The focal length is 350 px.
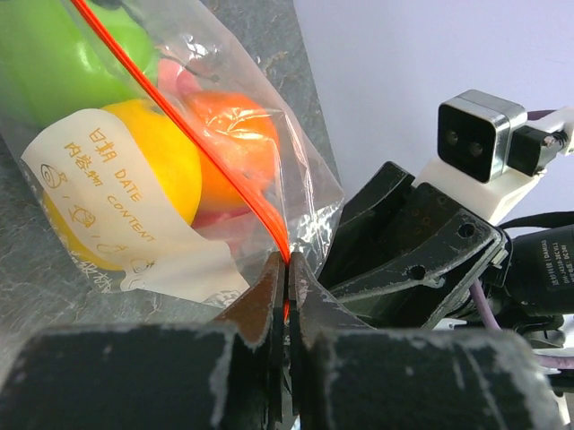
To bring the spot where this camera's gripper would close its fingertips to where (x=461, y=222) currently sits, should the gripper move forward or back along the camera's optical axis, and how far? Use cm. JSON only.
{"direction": "forward", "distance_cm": 3.0}

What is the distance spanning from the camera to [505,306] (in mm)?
243

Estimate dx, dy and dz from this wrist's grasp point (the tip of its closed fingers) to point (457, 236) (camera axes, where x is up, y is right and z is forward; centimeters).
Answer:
(0.8, 8.5, 2.6)

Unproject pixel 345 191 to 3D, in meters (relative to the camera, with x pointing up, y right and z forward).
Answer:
(0.047, 0.109, 0.717)

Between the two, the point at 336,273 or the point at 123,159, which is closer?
the point at 123,159

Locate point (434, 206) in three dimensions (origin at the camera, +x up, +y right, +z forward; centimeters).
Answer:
(0.5, 8.3, 20.4)

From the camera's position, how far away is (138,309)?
26.3 centimetres

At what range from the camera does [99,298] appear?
0.238 metres

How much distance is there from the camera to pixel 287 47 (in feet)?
1.832

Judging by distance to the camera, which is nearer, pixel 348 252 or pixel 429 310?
pixel 429 310

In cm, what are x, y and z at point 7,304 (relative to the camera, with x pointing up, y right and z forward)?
(-5.0, -15.8, 19.2)

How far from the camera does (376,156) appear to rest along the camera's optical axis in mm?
670

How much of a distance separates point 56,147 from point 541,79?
64.2 cm

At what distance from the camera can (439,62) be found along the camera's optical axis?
1.896 ft

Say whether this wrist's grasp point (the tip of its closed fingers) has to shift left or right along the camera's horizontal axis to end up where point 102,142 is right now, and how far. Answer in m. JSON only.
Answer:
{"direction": "left", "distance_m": 0.077}

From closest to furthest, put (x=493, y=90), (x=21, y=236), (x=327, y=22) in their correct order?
(x=21, y=236), (x=493, y=90), (x=327, y=22)

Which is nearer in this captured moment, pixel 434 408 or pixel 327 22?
pixel 434 408

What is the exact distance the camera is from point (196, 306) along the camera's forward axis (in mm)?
315

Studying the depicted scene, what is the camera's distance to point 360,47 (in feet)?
2.022

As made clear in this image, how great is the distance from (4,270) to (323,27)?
0.611m

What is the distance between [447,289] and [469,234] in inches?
1.21

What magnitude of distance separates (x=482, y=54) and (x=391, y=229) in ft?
1.600

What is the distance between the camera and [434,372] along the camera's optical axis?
0.102ft

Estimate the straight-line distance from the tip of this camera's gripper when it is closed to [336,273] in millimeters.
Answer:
77

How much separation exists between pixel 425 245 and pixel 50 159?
0.176m

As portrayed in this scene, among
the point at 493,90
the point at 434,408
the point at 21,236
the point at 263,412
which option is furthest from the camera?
the point at 493,90

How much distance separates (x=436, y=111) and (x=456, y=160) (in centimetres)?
45.2
